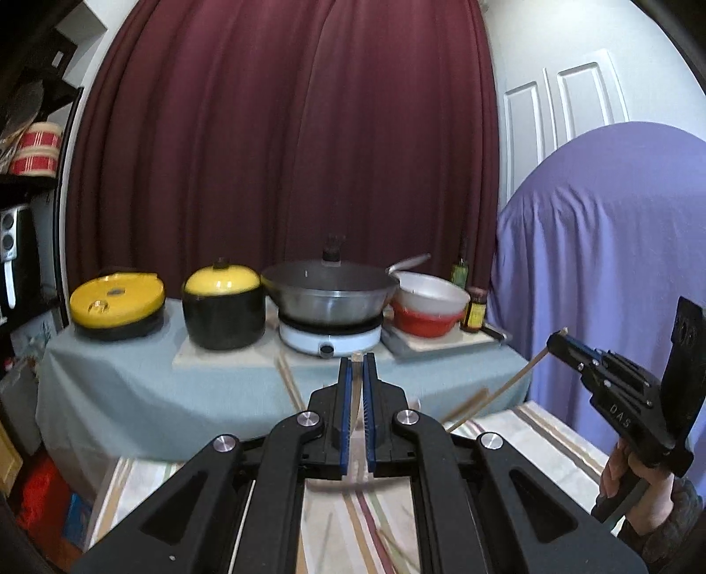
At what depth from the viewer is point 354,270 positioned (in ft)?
2.047

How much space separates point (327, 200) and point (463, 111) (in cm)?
67.3

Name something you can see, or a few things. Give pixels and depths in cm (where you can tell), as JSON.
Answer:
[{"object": "wok", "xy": [328, 296], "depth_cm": 50.4}, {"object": "grey-green clothed table", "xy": [132, 384], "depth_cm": 38.7}, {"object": "thin wooden chopstick", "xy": [357, 356]}]

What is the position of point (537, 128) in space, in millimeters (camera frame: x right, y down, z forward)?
(721, -676, 741)

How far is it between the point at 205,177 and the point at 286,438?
0.980m

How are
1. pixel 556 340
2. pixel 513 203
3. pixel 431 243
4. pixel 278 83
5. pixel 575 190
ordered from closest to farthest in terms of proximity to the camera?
pixel 556 340 → pixel 575 190 → pixel 278 83 → pixel 513 203 → pixel 431 243

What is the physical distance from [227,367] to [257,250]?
0.519 metres

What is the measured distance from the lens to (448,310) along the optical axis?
65.1cm

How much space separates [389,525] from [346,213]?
35.60 inches

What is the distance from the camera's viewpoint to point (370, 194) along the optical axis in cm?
95.0

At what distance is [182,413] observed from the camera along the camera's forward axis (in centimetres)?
41.5

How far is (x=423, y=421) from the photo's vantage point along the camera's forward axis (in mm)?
72

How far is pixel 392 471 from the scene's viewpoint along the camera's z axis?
63 millimetres

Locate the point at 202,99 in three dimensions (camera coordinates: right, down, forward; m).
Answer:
(-0.558, -0.717, 0.659)

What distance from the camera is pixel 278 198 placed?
88.5cm

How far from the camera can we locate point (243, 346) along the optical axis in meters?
0.587

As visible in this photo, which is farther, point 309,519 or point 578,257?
point 578,257

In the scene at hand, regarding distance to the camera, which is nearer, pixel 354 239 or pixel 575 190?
pixel 575 190
